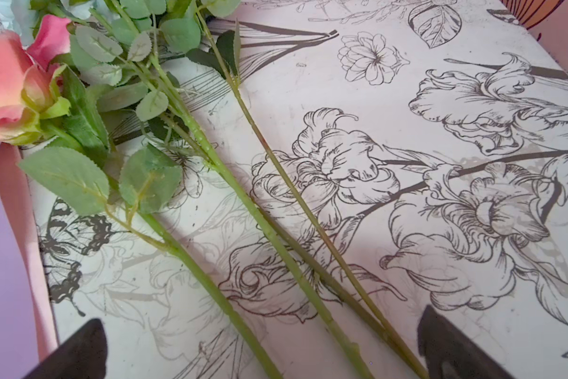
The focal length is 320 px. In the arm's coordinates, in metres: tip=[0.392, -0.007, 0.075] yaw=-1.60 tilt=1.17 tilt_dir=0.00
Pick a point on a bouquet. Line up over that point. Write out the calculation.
Bouquet: pixel (67, 75)
Spot straight below the gripper: (269, 371)
Error right in the picture ≈ -0.132 m
Error up in the picture ≈ 0.156 m
Picture right, in the arm's axes = (cos(yaw), sin(yaw)) = (cos(-1.60), sin(-1.60)) = (-0.029, -1.000)
Picture up, in the arm's axes = (-sin(yaw), cos(yaw)) = (1.000, -0.029)
Move = error right · picture right + error up · picture up = -0.132 · (-0.029, -1.000) + 0.156 · (1.000, -0.029) = (0.160, 0.127) m
Target = tip + move = (0.392, -0.007) + (0.160, 0.127) = (0.552, 0.120) m
Length of the move = √(0.160² + 0.127²) = 0.204 m
Lined up before moving (within 0.02 m)? 0.204 ≥ 0.02, so no
